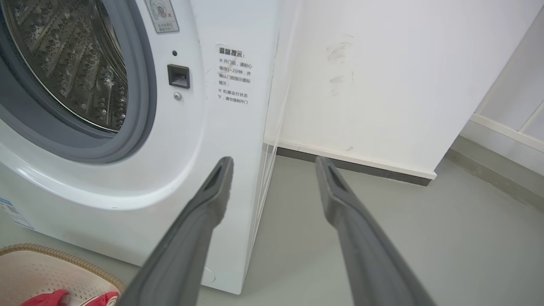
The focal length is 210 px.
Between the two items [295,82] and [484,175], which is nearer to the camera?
[295,82]

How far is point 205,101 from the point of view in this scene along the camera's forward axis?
209mm

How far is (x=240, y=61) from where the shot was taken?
183 millimetres

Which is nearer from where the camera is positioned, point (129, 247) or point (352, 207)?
point (352, 207)

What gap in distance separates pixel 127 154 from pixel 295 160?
727mm

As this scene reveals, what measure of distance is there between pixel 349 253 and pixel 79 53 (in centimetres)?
71.5

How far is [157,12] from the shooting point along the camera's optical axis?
191 mm

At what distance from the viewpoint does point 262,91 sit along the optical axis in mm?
194

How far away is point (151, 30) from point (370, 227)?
0.805 ft

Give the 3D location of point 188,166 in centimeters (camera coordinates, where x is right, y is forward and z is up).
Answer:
(-10.6, 26.8, -2.1)

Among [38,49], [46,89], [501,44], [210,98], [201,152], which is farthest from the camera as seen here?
[501,44]

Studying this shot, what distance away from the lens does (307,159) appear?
0.954m

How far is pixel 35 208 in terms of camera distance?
41.5 centimetres

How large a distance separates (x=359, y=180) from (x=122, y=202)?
82.9 centimetres

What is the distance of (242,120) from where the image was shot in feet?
0.702

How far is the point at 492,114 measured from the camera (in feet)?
3.669

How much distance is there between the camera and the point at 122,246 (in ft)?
1.409

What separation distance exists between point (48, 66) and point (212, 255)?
0.530 meters

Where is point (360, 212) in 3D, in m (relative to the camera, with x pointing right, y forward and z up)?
(0.032, 0.075, -0.022)

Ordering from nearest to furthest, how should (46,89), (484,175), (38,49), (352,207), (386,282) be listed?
1. (386,282)
2. (352,207)
3. (46,89)
4. (38,49)
5. (484,175)

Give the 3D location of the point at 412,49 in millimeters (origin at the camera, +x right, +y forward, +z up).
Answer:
(459, 662, 325)

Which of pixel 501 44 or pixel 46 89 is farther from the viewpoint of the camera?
pixel 501 44

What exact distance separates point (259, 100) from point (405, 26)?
69.6 cm
